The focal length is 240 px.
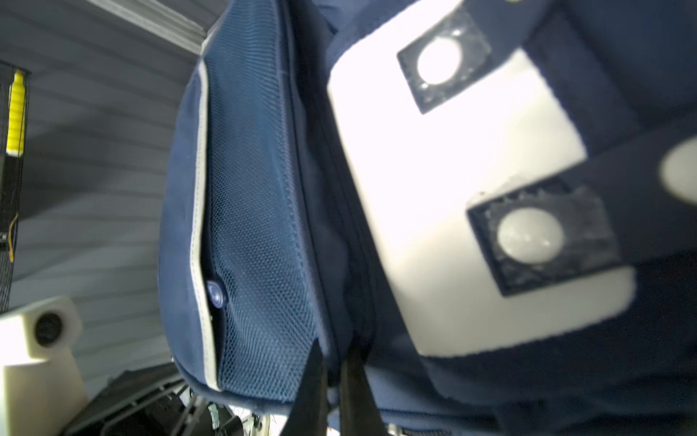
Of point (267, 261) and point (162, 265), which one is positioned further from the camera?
point (162, 265)

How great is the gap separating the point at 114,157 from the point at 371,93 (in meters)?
0.699

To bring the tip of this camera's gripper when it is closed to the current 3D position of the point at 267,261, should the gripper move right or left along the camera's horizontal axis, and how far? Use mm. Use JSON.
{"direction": "left", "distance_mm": 30}

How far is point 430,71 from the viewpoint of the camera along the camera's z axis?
7.0cm

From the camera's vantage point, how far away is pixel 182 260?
0.152 m

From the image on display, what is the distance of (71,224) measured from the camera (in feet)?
1.669

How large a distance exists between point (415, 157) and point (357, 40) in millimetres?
43

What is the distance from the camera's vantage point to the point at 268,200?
0.347 ft

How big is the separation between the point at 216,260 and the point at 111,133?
0.631 m

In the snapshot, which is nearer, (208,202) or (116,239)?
(208,202)

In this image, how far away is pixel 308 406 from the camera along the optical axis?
64mm

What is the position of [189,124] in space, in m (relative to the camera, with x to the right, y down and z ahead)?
(-0.096, -0.053, 0.159)

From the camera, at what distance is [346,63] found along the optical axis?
84 millimetres

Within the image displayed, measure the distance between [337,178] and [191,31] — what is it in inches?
30.67

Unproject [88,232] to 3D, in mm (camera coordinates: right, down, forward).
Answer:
(-537, 41, 529)

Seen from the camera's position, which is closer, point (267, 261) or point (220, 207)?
point (267, 261)

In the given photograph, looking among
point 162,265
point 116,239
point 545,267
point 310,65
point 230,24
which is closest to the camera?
point 545,267

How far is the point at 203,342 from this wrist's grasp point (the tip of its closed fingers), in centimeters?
8.2

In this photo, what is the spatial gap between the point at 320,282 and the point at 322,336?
0.017 metres

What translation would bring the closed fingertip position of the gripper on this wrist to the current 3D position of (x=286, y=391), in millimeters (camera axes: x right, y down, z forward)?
(-20, 20, 8)

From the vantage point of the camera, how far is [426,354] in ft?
0.265

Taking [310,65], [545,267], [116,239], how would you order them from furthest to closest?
[116,239], [310,65], [545,267]

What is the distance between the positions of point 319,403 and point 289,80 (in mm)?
98

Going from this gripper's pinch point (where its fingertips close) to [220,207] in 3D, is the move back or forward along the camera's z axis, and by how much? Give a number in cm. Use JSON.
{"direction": "forward", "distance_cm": 3.9}

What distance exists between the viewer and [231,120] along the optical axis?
0.130m

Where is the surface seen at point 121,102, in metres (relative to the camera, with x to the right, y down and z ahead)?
(-0.488, -0.233, 0.553)

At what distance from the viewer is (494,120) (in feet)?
0.205
